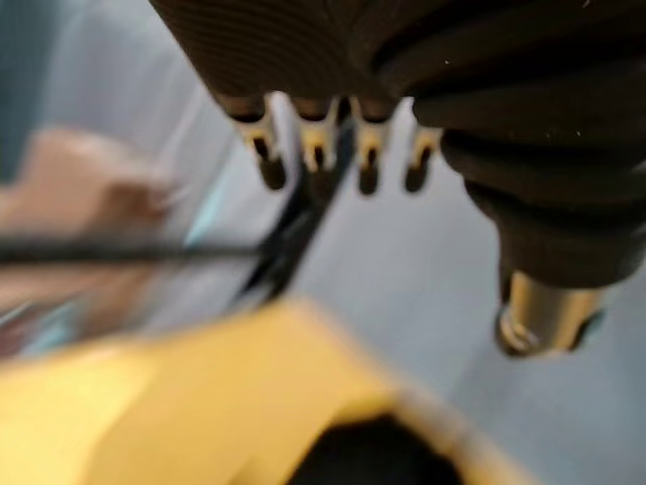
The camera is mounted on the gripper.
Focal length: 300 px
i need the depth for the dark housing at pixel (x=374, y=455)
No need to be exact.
213 millimetres.
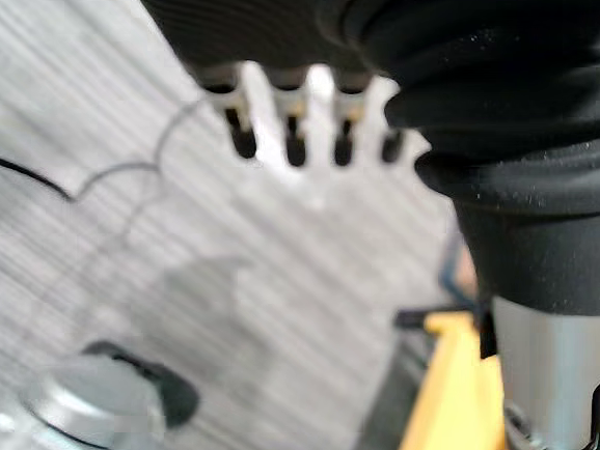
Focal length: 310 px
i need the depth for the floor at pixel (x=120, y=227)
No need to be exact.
538 millimetres.
